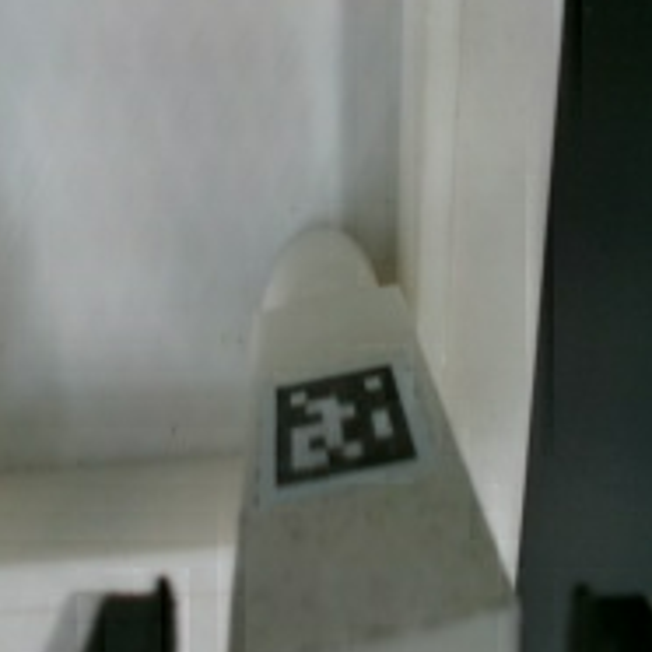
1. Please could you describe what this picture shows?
A blurry close-up shows a pale, tapered object with a rounded tip and a square black-and-white marker on it, set against whitish surfaces with a raised edge, with a dark area on the right and dark gripper tips at the bottom corners.
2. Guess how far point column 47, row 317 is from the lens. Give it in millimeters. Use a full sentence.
The camera sees point column 47, row 317 at a depth of 139 mm.
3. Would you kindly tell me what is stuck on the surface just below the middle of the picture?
It is a square black-and-white fiducial marker, similar to an AprilTag.
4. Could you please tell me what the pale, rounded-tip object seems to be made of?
Possibly plastic or painted material
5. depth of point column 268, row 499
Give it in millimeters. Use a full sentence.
Relative to the camera, point column 268, row 499 sits at a depth of 76 mm.
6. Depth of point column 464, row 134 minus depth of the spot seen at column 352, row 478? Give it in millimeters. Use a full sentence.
In this image, point column 464, row 134 is behind the spot seen at column 352, row 478 by roughly 35 mm.
